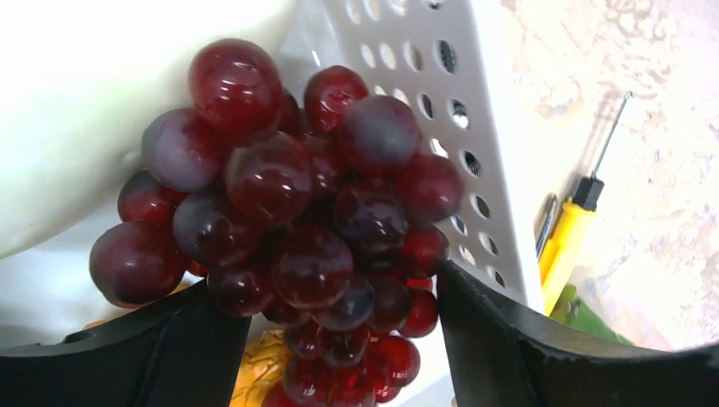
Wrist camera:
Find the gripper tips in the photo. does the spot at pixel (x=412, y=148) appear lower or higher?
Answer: higher
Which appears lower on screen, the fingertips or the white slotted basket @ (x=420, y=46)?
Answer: the fingertips
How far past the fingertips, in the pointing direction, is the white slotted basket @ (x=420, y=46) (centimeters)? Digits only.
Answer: 2.0
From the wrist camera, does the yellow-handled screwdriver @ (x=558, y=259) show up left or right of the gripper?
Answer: right
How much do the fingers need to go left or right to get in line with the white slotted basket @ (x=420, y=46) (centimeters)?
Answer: right: 2.3
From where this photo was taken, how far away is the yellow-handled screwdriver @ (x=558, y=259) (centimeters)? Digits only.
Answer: 22.4
